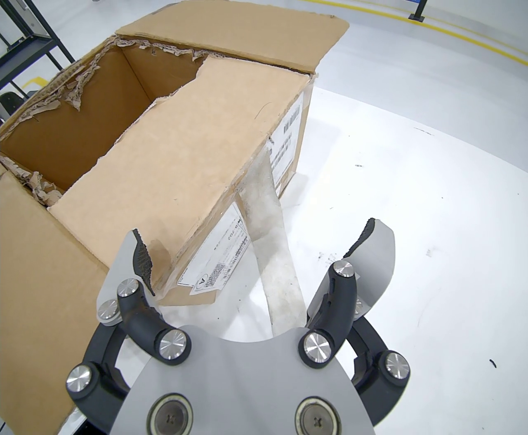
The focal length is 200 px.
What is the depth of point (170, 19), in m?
0.257
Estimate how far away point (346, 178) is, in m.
0.315
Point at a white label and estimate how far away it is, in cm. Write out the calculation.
Location: (209, 269)
Edges: (193, 294), (243, 219)
Size in the image = √((243 − 193)² + (294 − 219)²) = 90 px
Physical size ≈ 8.2 cm
Distance = focal length × physical size / size in the image = 200 × 8.2 / 90 = 18.2 cm
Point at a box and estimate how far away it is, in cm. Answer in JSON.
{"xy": [187, 50], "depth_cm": 23.1}
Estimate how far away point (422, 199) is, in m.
0.287
